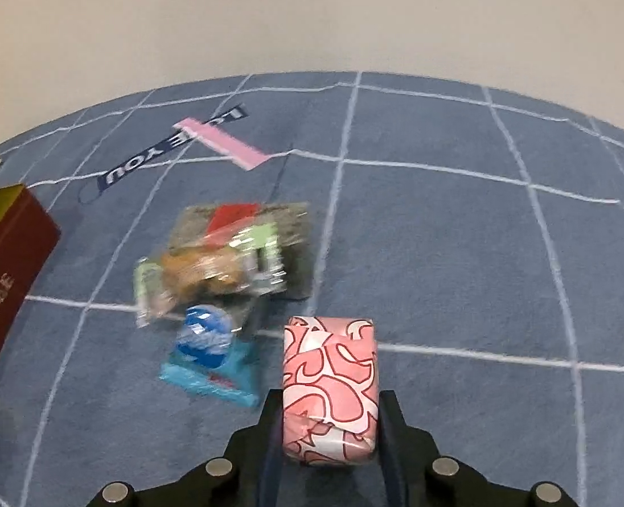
Out of the blue packet located at <213, 357> and the red label located at <237, 216>, which is closer in? Reply in plain English. Answer: It looks like the blue packet is nearer.
Out of the pink-and-white patterned snack located at <329, 380> and the blue checked tablecloth located at <503, 277>, which is closer in? Reply in plain English. Answer: It looks like the pink-and-white patterned snack is nearer.
Out of the surface at <577, 378> and the surface at <270, 133>, which is closer in? Reply in plain English. Answer: It looks like the surface at <577, 378> is nearer.
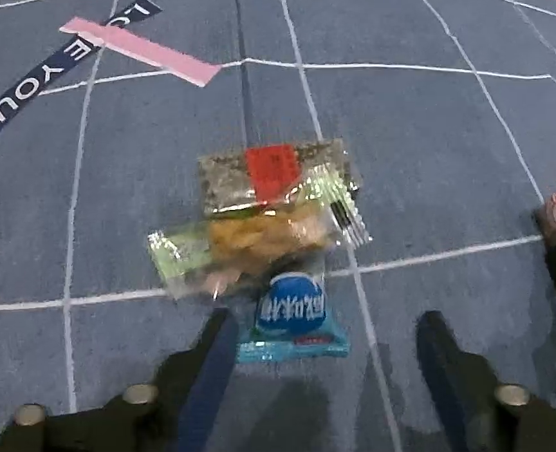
Out of the surface at <355, 302> and the blue cloth located at <462, 165>, which is closer in? Reply in plain English. Answer: It looks like the surface at <355, 302> is nearer.
Out of the blue packet located at <293, 320> and the navy strap located at <62, 69>, which is closer in? Reply in plain English. Answer: It looks like the blue packet is nearer.
Out of the surface at <274, 18> and the surface at <52, 81>, which is closer in? Reply in plain English. Answer: It looks like the surface at <52, 81> is nearer.
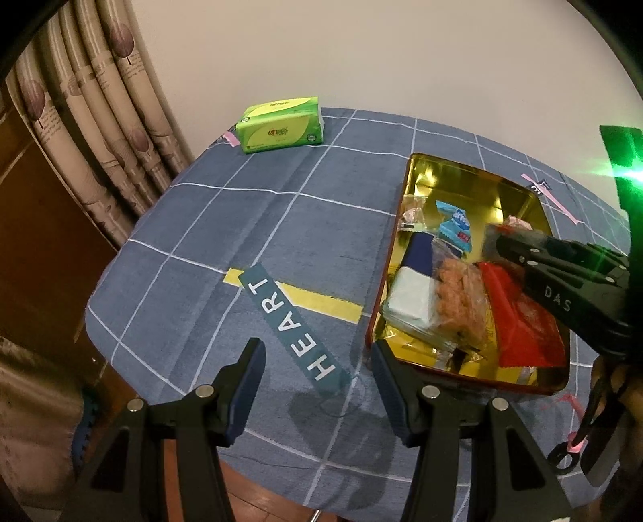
Out of the blue checked tablecloth located at <225, 225> and the surface at <454, 217>, which is closer in? Reply in plain English. Answer: It looks like the surface at <454, 217> is nearer.
Out of the surface at <347, 415> and the surface at <297, 336>, which is closer in? Reply in plain English. Answer: It looks like the surface at <347, 415> is nearer.
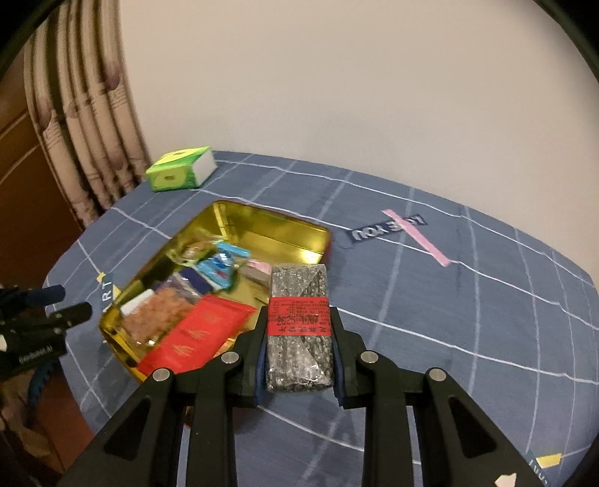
Out of the blue checked tablecloth located at <449, 318> and the surface at <416, 239>, which is closer in? Reply in plain English. Answer: It looks like the blue checked tablecloth located at <449, 318> is nearer.
Out of the surface at <432, 278> and the surface at <426, 351>, which is closer in? Reply in plain English. Answer: It looks like the surface at <426, 351> is nearer.
